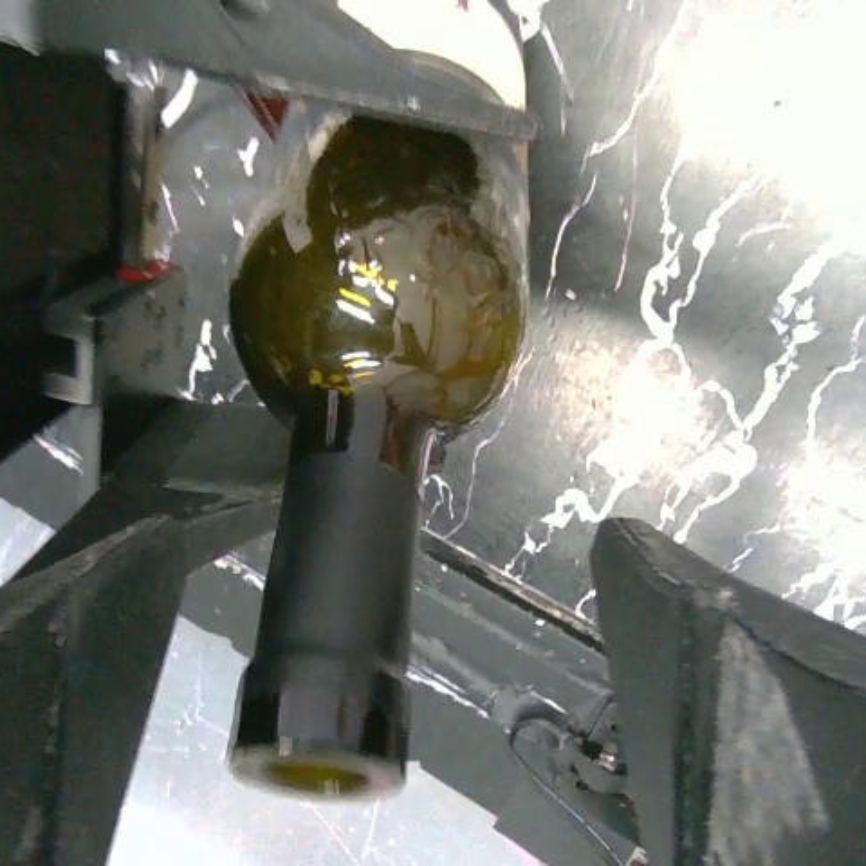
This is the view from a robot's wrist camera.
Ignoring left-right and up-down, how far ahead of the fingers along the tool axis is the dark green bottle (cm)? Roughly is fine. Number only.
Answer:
5
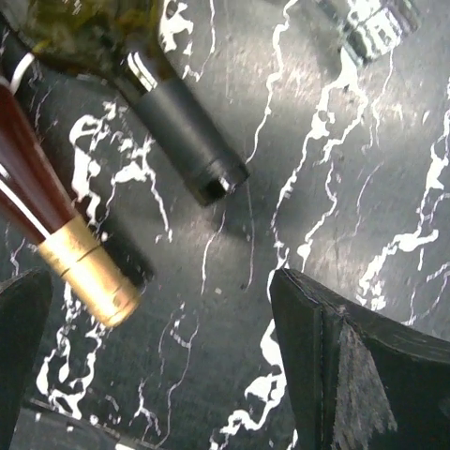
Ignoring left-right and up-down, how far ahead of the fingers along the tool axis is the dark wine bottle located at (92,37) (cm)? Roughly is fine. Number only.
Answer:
9
